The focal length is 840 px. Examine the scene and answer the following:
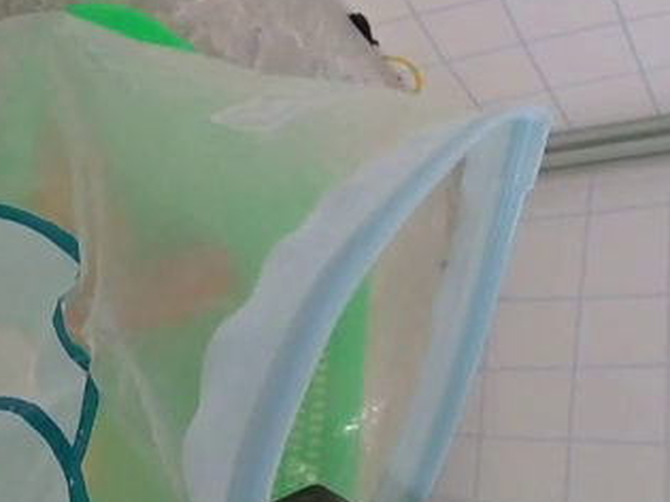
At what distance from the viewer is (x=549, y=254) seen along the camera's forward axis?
2.955 ft

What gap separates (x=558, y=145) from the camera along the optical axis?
0.913 meters

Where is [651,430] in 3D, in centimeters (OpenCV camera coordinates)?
(28.6, 16.5, 78.4)

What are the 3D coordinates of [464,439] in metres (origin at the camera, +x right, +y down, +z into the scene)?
(0.132, 0.193, 0.861)

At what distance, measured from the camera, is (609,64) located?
806 mm

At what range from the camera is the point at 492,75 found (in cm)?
83.5

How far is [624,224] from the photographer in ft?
2.872

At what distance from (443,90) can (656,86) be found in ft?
0.627

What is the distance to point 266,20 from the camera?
0.615m

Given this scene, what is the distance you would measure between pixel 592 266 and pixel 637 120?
148 mm

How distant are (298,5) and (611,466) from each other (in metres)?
0.494

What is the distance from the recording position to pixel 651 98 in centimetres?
84.4

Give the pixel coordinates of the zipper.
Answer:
(279, 345)

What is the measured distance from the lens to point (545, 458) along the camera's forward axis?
0.817 meters
